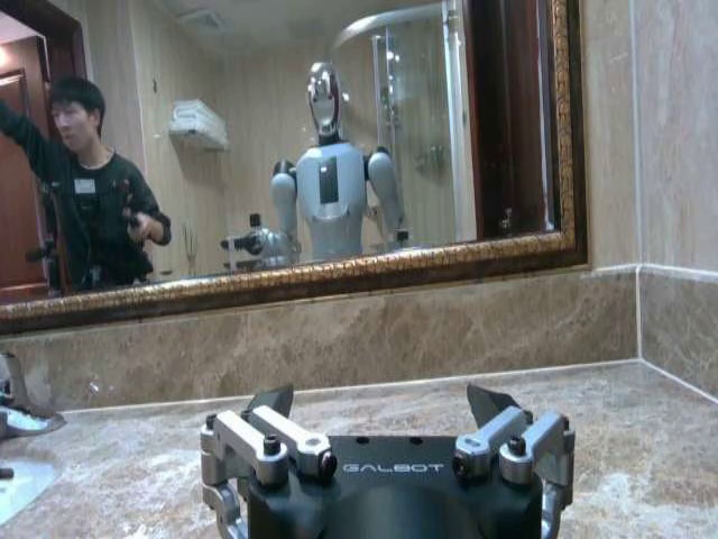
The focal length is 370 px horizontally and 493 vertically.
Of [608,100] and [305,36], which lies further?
[305,36]

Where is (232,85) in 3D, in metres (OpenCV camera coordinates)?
(-1.033, -1.150, 2.945)

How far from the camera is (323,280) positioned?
66.2 cm

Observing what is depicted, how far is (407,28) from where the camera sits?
2.323m

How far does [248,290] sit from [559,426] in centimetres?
60.5

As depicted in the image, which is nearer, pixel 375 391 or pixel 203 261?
pixel 375 391

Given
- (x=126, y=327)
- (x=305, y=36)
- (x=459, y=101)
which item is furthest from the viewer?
(x=305, y=36)

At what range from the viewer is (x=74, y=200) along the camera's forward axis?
1553 millimetres

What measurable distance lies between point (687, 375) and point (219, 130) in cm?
283.9

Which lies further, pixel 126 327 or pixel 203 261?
pixel 203 261

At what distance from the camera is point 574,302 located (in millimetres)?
614

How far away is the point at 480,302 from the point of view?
63.5 centimetres

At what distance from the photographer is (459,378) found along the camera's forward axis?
24.83 inches

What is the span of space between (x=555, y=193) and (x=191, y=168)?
2591 millimetres

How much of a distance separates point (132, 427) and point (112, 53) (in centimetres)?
223.7

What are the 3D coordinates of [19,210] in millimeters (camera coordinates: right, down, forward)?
(-1940, -280, 2079)

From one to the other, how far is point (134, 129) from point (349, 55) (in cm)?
141.2

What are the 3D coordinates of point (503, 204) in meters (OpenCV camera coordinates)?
(0.637, -0.239, 1.637)

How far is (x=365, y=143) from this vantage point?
2.752 meters

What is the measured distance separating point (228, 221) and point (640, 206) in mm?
2790

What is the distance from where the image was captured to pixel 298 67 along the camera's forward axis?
2.851m

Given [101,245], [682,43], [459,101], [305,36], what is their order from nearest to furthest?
[682,43] → [101,245] → [459,101] → [305,36]

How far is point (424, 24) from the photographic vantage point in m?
2.306
